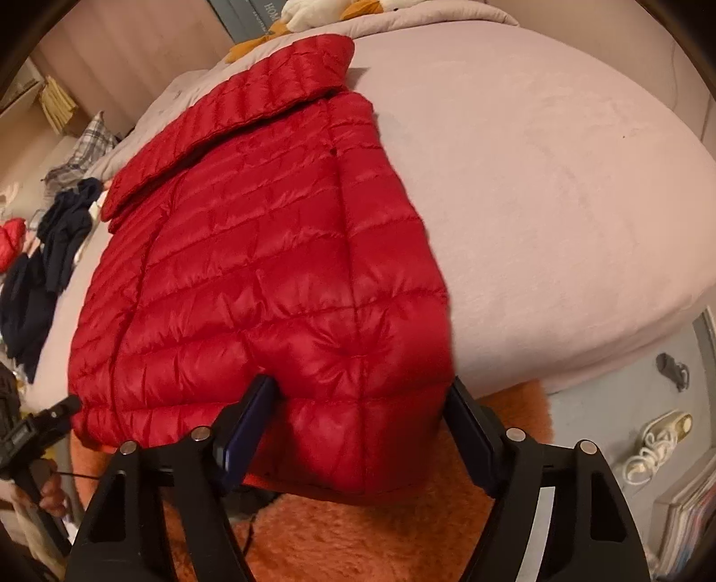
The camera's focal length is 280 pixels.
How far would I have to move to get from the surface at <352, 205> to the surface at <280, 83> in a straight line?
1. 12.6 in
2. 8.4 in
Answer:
2. 8.4 in
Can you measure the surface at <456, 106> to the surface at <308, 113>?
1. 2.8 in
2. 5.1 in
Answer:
2. 5.1 in
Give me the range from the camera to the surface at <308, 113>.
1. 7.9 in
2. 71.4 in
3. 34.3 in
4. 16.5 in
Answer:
1. 7.9 in
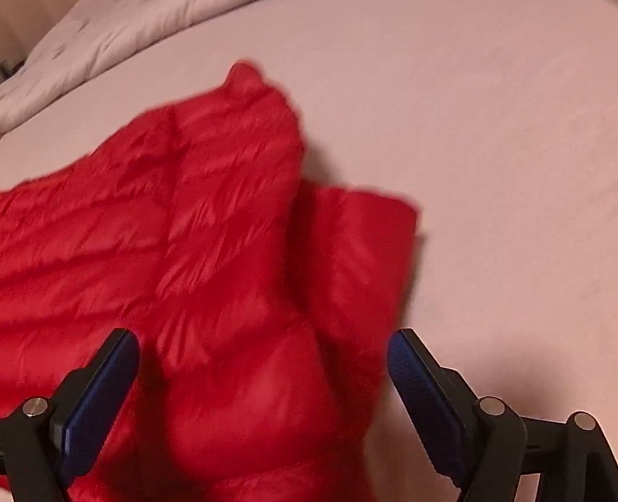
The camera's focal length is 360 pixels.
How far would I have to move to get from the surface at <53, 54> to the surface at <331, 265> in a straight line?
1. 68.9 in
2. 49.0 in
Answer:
2. 49.0 in
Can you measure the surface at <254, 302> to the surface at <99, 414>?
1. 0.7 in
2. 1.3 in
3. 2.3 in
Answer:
3. 2.3 in
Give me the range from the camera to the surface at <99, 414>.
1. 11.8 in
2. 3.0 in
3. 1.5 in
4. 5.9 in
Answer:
2. 3.0 in
